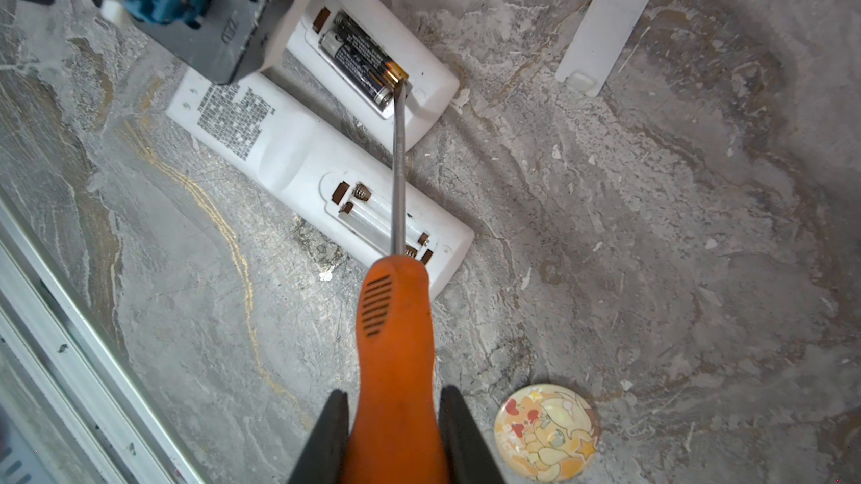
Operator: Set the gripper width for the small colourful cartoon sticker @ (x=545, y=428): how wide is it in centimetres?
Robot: The width across the small colourful cartoon sticker @ (x=545, y=428) works out to 5.6 cm.
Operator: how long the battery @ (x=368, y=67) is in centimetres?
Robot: The real-world length of the battery @ (x=368, y=67) comes to approximately 4.5 cm.
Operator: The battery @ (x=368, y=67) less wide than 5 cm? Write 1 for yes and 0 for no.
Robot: 1
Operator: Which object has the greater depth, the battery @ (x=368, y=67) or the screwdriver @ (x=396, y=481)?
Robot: Depth comparison of the battery @ (x=368, y=67) and the screwdriver @ (x=396, y=481): the farther is the battery.
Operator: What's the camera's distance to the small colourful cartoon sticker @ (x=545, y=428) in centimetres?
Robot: Relative to the camera, the small colourful cartoon sticker @ (x=545, y=428) sits at a depth of 19.5 cm.
